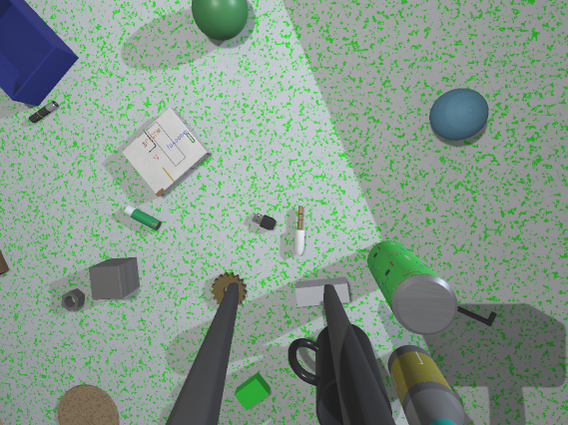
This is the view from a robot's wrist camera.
fingertip plane to the ball at (458, 114) = 20.8 cm.
the bottle relative offset (hand frame) = Right by 14.9 cm, down by 20.6 cm and forward by 9.7 cm.
closer to gripper tips (the can, the block at (314, 290)) = The can.
